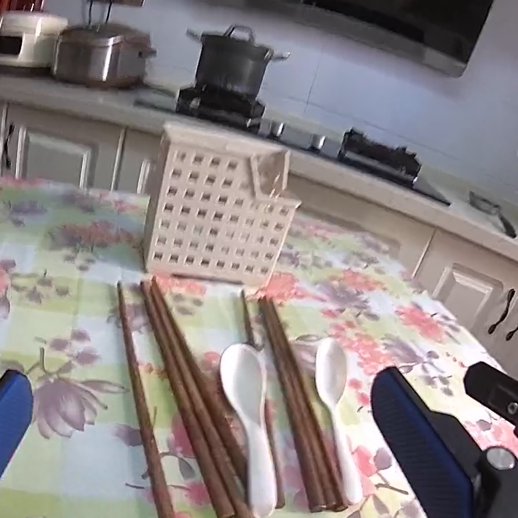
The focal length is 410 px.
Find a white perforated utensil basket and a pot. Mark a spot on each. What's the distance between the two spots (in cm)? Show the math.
White perforated utensil basket: at (220, 215), depth ≈ 41.5 cm
Pot: at (98, 56), depth ≈ 107.9 cm
Gap in the image plane ≈ 64.0 cm
Depth gap = 107.9 - 41.5 = 66.4 cm
Straight-line distance = √(gap in the image plane² + depth gap²) = √(64.0² + 66.4²) = 92.2 cm
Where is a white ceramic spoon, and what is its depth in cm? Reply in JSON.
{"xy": [242, 371], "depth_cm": 30.8}
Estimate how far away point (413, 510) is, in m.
0.23
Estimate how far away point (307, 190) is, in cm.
85.0
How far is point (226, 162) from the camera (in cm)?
38.4
